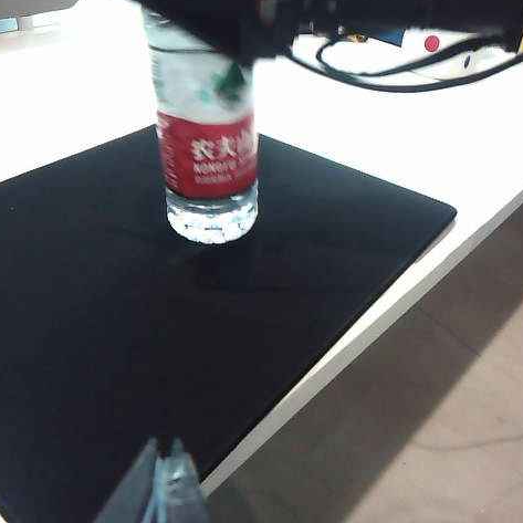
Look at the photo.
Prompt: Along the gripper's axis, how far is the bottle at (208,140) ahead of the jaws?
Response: Approx. 215 millimeters.

